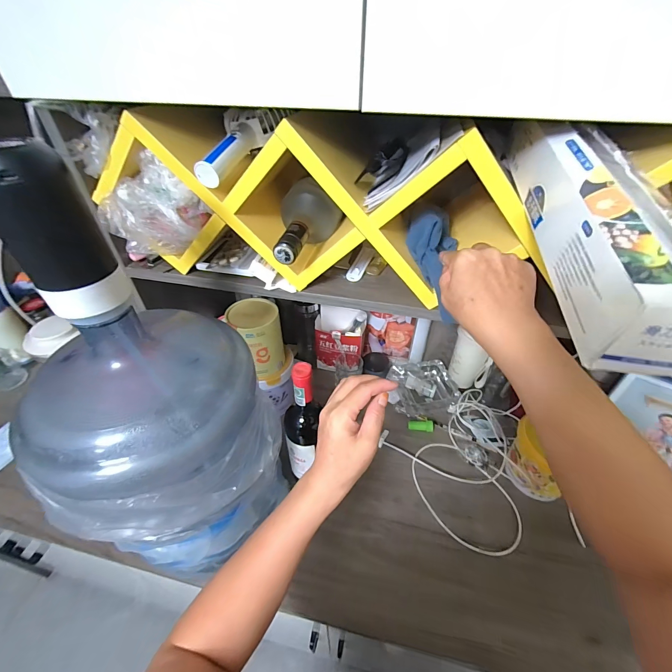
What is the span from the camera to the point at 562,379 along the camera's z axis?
0.255 meters

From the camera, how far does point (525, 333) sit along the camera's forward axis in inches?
10.63

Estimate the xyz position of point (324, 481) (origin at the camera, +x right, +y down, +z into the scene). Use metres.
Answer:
(-0.011, 0.145, 0.315)

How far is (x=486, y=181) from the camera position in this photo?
1.025ft

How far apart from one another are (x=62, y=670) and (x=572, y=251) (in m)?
1.829

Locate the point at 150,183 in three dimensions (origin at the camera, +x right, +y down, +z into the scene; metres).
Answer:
(-0.235, -0.193, 0.401)

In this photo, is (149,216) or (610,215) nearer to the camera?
(610,215)

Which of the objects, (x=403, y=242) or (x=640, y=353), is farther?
(x=403, y=242)

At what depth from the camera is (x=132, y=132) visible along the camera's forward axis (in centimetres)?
36.2

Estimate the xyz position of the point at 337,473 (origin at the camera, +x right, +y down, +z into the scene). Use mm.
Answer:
(1, 136, 312)

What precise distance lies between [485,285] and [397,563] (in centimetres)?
48.9

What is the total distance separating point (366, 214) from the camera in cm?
36.6

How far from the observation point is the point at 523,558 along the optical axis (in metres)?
0.522

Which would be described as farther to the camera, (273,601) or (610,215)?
(273,601)

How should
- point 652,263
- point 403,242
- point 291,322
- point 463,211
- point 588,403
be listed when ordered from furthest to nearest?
point 291,322, point 463,211, point 403,242, point 588,403, point 652,263

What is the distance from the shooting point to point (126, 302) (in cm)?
30.2

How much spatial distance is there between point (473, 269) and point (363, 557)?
503mm

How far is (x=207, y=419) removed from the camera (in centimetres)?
32.6

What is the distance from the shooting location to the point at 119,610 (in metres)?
1.174

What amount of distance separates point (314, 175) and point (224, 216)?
5.37 inches

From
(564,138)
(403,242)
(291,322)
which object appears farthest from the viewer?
(291,322)

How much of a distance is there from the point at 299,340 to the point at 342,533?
0.479m
